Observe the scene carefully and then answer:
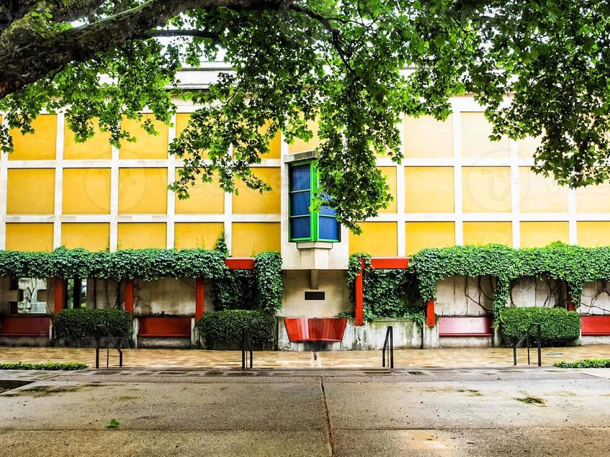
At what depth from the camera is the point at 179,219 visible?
20.1 metres

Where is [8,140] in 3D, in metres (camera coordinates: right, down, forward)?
(-6.95, -2.06, 13.67)

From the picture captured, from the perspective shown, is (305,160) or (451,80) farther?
(305,160)

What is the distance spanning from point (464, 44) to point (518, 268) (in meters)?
10.4

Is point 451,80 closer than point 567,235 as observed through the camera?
Yes

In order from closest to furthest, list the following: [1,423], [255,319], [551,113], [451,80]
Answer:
[1,423]
[551,113]
[451,80]
[255,319]

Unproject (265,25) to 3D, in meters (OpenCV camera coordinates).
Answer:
(-0.71, -3.66, 10.46)

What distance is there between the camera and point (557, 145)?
962 centimetres

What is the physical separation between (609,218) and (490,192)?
4139 mm

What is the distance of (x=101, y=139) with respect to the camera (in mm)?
20348

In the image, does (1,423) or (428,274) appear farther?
(428,274)

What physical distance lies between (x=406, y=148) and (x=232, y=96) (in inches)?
354

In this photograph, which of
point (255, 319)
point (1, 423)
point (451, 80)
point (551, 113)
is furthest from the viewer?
point (255, 319)

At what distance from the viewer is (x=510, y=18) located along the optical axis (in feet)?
26.4

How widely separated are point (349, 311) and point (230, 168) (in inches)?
317

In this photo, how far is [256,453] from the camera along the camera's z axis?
555cm

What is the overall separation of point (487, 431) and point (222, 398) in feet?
12.0

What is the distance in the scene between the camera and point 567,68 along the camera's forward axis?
9.16 m

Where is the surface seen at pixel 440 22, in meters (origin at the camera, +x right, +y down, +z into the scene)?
(2.04, -3.11, 8.82)

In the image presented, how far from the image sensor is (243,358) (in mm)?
12747

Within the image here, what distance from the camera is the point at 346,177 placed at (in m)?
12.0

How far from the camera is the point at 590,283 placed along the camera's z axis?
2009cm

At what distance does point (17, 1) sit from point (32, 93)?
4.94 metres
